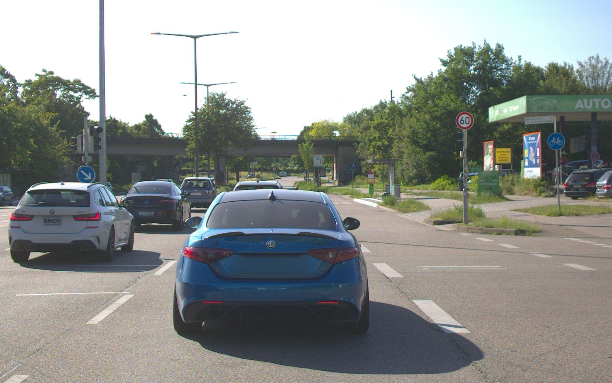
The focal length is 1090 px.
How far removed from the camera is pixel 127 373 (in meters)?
8.53

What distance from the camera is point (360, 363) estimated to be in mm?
9169

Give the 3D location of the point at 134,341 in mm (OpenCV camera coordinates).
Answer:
(-1600, 1441, 10321)

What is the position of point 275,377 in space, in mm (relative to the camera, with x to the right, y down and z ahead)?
(-225, 1473, 8529)

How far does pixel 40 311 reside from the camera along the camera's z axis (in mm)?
12506

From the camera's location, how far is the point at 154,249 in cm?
2316

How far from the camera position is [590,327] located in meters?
11.5

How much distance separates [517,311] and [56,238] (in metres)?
8.94

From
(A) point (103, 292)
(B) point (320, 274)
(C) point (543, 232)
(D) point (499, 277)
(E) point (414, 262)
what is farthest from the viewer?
(C) point (543, 232)

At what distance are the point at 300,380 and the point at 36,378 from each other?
203 centimetres

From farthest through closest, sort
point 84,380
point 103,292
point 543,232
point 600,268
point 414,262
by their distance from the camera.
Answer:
point 543,232, point 414,262, point 600,268, point 103,292, point 84,380

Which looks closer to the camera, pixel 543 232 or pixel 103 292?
pixel 103 292

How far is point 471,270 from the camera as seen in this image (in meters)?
18.2

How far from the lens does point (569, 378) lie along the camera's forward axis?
846 centimetres

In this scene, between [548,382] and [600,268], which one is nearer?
[548,382]

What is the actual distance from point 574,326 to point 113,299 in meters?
5.73

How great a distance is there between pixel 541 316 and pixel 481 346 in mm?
2418

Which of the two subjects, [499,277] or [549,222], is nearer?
[499,277]

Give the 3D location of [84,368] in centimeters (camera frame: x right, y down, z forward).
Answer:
(-177, 145, 881)

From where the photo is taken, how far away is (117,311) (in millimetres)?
12526

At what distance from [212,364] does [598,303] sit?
20.9 feet

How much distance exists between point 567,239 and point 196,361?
63.3 feet

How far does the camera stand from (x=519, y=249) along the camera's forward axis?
23.5m
